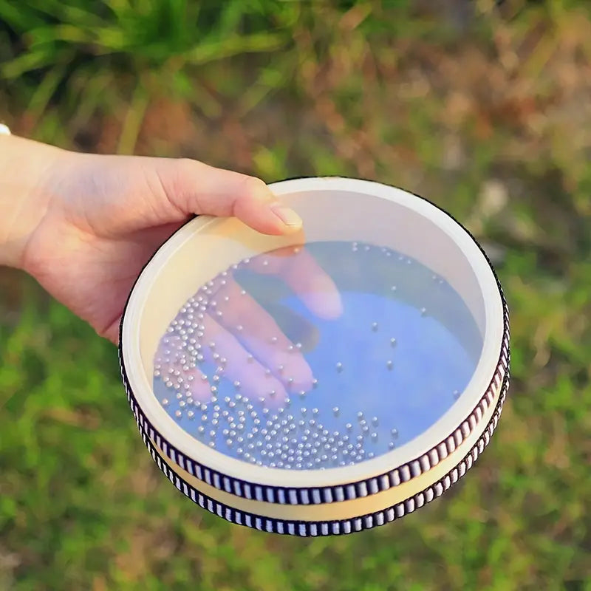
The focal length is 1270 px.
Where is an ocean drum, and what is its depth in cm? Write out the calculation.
Position in the image: (318, 358)
Edge pixels: (131, 400), (507, 317)
Size in the image = √((507 − 131)² + (400 − 317)²) = 385 px
True size ≈ 18.0 cm
Depth = focal length × true size / size in the image = 1270 × 18.0 / 385 = 59.4 cm
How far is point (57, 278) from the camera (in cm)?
72.2
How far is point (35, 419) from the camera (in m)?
0.82
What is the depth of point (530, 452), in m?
0.79
